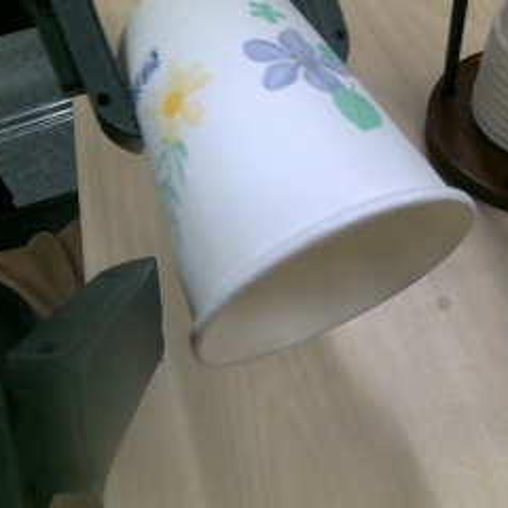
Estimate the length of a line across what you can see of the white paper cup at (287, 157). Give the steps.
Physical size ≈ 5.0 cm
Edges: (160, 188), (398, 131)
Size in the image = √((398 − 160)² + (188 − 131)²) = 245 px
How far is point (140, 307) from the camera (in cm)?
8.4
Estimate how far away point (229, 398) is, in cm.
18.2
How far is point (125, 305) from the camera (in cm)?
7.8
